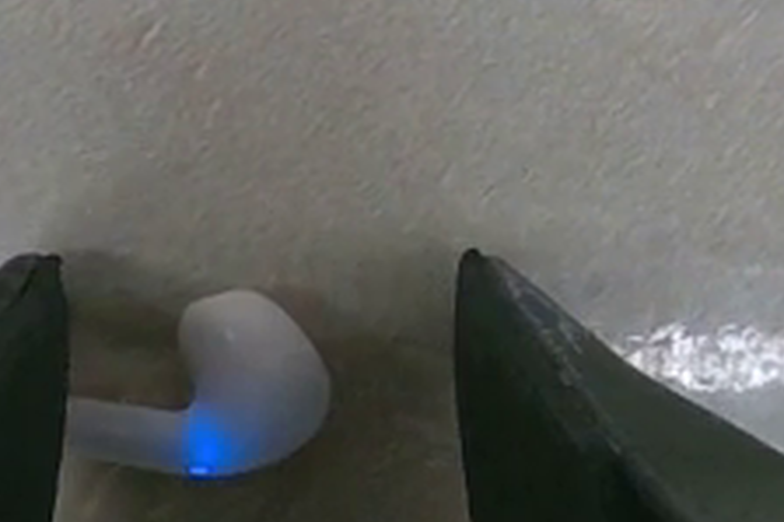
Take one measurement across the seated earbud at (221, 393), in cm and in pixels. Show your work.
Physical span: about 2.3 cm
Edges: (134, 464), (298, 333)
Apparent span = sqrt((298 - 134)^2 + (464 - 333)^2) = 210 px
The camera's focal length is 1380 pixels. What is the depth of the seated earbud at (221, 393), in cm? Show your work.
Distance from the camera = focal length * physical span / apparent span = 1380 * 2.3 / 210 = 15.1 cm
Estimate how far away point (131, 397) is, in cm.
15.4
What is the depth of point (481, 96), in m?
0.150
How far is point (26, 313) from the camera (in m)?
0.124
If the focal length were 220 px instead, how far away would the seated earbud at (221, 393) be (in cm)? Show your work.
Distance from the camera = focal length * physical span / apparent span = 220 * 2.3 / 210 = 2.4 cm
